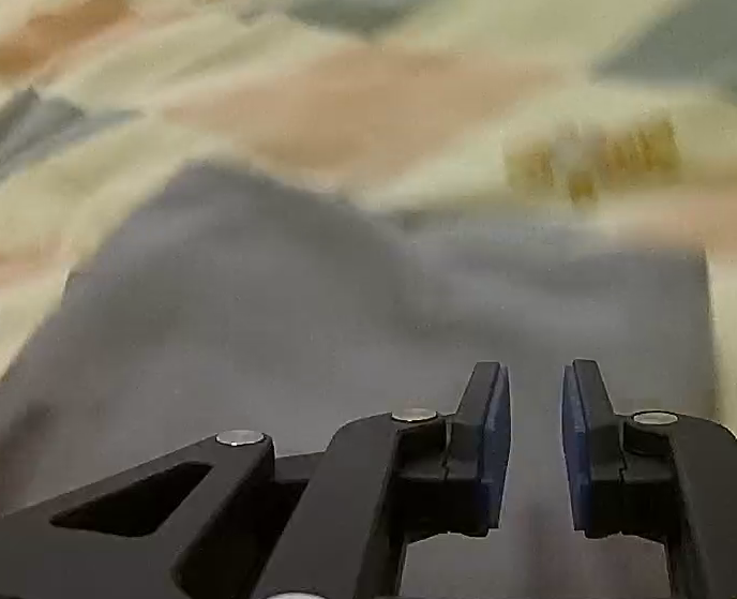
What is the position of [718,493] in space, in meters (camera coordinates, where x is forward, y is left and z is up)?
(0.074, -0.034, -0.020)

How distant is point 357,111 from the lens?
0.403m

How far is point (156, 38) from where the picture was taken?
19.09 inches

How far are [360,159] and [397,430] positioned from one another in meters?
0.294

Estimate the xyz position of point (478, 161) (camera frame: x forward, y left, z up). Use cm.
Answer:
(36.0, -5.0, 6.3)

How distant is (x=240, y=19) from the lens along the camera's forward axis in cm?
48.4

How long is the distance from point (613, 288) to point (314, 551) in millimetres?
168

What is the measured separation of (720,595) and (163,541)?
0.050 meters

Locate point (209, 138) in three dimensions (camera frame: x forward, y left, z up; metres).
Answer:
(0.396, 0.082, 0.079)

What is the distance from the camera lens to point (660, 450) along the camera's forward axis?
9.2cm

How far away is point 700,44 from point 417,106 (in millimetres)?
151

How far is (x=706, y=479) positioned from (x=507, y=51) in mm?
369

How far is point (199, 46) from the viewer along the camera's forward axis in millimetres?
470

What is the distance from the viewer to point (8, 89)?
0.473 m

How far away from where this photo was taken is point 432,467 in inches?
3.71

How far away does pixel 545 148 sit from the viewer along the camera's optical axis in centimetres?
35.6

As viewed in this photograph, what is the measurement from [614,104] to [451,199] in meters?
0.097

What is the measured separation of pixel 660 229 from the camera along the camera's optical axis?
302mm
